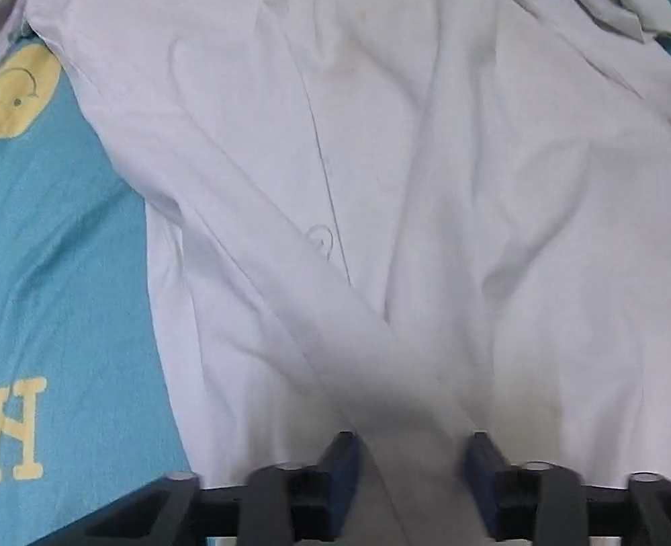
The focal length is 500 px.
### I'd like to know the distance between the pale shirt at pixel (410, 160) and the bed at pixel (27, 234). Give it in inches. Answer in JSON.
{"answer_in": 7.6}

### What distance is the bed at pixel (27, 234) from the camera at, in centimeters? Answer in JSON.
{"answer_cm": 22.0}

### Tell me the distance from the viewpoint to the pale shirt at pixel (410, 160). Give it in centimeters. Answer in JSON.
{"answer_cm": 22.8}

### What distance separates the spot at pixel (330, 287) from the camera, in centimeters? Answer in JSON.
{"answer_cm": 17.9}

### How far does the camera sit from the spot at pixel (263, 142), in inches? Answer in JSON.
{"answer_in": 9.2}

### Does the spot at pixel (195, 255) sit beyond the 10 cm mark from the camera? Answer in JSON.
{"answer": true}

